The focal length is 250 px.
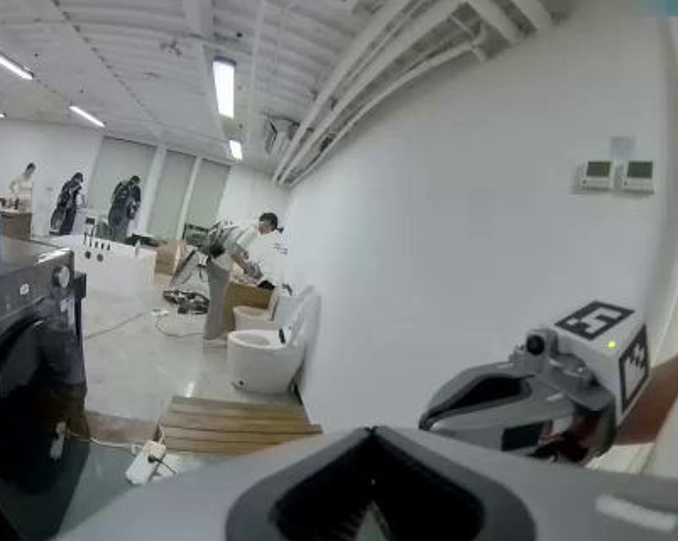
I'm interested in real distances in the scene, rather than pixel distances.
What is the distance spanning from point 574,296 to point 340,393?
139.6cm

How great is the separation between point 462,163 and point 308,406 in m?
2.031

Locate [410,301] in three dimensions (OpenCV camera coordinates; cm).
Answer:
(33.8, 14.6, 117.6)

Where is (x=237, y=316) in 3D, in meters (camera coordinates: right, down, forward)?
(-1.165, 0.510, 2.810)

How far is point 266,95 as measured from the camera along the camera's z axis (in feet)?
9.117

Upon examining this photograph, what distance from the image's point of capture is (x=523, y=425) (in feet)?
0.325

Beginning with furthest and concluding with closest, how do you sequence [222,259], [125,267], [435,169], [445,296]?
[125,267], [222,259], [435,169], [445,296]

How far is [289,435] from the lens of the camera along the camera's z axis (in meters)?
1.516

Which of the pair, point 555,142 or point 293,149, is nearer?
point 555,142

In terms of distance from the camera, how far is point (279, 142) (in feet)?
12.697

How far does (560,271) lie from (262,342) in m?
2.238

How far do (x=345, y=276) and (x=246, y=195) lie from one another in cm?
421.9

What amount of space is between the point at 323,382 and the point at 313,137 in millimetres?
2700

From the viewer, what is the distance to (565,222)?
0.587m

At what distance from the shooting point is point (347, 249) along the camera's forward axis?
2.014 metres

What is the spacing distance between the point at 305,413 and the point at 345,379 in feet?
2.350

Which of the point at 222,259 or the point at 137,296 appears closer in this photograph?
the point at 222,259

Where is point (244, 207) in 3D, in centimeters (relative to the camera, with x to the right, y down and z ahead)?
(-197.5, -134.6, 524.7)

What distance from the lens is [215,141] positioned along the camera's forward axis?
4.392 m

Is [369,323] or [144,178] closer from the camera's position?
[369,323]

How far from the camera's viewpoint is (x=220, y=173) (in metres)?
5.100

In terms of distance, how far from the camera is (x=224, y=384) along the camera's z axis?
6.651 feet

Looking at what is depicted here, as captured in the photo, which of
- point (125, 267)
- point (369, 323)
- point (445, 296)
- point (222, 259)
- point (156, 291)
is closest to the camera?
point (445, 296)
